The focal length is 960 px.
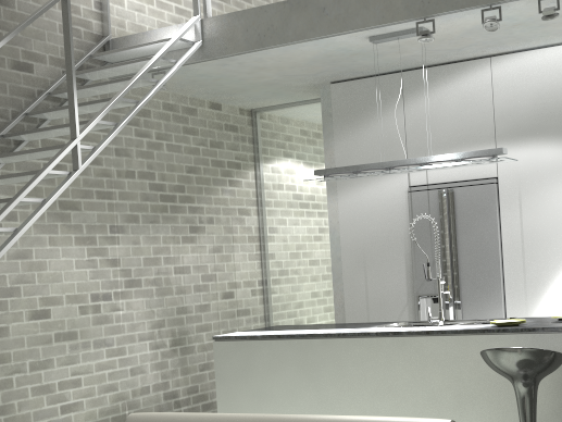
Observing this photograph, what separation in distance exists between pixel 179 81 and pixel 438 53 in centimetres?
209

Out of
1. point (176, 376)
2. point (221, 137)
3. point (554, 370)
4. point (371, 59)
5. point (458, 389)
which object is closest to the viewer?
point (554, 370)

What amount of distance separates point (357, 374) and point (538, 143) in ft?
8.43

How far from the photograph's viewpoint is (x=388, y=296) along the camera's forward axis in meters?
8.10

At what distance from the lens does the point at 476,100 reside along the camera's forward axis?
25.5ft

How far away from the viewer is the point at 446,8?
6323 millimetres

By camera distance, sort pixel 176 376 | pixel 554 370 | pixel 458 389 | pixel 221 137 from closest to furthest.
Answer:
pixel 554 370 < pixel 458 389 < pixel 176 376 < pixel 221 137

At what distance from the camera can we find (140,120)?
8.03m

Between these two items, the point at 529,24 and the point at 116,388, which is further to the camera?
the point at 116,388

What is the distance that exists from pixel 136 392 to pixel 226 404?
1279 mm

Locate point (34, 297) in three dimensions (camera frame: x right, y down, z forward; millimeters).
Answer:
(-1734, 609, 6782)

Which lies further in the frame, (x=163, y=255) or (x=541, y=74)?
(x=163, y=255)

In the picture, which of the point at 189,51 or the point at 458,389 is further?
the point at 189,51

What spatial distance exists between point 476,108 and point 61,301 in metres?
3.57

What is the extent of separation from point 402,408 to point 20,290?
9.02ft

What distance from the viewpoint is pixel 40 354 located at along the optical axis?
6.78m

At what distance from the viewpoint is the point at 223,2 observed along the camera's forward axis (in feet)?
30.5

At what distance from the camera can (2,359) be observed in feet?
21.2

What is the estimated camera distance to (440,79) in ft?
26.0

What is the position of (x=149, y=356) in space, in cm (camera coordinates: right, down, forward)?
(-107, 119, 783)

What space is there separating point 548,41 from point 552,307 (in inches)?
79.6

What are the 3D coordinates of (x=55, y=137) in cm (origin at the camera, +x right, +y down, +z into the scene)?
(-164, -53, 714)

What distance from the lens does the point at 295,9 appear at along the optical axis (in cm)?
688
